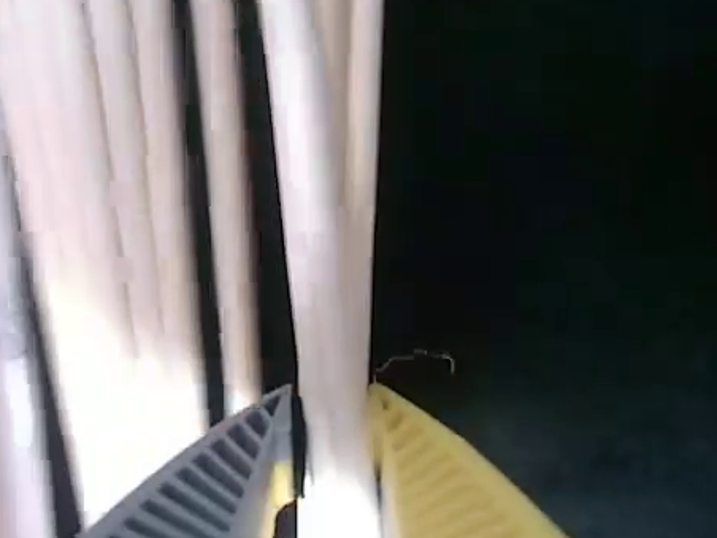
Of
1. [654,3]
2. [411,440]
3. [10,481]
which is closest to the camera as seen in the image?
[654,3]

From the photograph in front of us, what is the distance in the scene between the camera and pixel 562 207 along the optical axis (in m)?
0.11

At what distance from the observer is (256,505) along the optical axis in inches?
4.60

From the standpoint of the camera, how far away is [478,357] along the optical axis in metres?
0.12

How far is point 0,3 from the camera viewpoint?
0.432ft

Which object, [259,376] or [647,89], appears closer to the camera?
[647,89]

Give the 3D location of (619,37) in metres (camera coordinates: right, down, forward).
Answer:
(0.037, -0.033, 0.106)

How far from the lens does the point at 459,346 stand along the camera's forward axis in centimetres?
12.5

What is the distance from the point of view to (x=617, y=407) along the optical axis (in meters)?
0.12

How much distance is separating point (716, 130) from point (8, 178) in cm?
12.8

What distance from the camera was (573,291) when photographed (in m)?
0.12

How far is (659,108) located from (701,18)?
13mm

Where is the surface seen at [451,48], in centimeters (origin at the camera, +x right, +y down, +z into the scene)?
(1.4, -3.4, 11.2)

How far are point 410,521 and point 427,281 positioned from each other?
39mm

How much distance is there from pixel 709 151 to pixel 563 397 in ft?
0.15

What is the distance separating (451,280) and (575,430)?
0.112ft

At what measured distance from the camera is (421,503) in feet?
0.38

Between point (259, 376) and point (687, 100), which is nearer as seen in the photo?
point (687, 100)

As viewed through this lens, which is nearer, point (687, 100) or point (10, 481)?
point (687, 100)

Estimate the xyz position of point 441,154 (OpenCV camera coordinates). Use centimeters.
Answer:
(1.3, -1.8, 11.6)

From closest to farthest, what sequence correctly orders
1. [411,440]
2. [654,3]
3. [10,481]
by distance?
[654,3]
[411,440]
[10,481]

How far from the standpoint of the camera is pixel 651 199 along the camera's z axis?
0.11 meters
